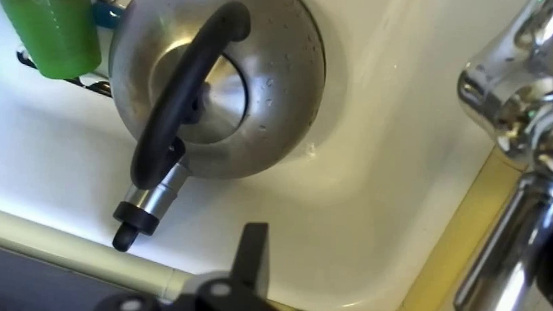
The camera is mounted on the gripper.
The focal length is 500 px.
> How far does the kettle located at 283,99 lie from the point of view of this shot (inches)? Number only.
15.8
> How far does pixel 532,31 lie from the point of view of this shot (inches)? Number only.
7.0
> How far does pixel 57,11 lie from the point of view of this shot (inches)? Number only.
18.0
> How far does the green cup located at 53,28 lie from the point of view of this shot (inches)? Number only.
18.2
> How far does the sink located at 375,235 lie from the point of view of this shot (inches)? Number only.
18.0
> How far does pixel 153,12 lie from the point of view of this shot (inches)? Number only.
16.0
